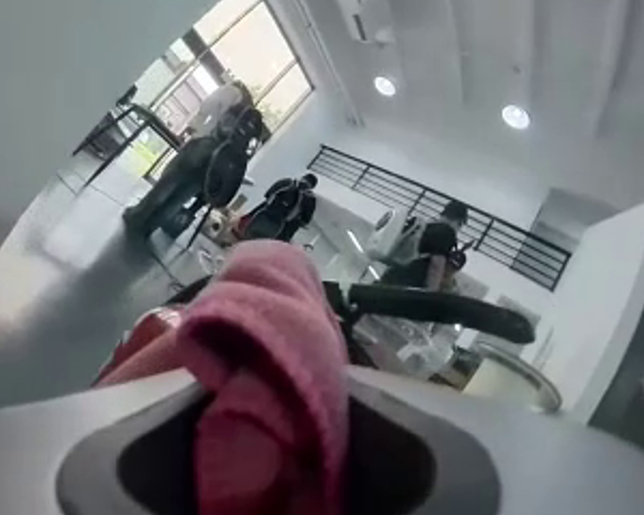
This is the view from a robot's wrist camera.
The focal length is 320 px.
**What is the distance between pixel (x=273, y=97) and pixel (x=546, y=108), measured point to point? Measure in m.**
5.74 m

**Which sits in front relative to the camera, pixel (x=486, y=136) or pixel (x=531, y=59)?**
pixel (x=531, y=59)

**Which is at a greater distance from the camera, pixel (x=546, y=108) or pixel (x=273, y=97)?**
pixel (x=273, y=97)

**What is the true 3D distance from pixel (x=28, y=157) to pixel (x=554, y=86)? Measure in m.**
6.94 m

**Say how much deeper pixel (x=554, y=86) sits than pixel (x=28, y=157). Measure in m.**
4.47 m

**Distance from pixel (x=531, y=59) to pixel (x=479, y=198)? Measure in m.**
2.76 m

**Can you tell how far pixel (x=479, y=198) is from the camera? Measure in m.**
6.06 m

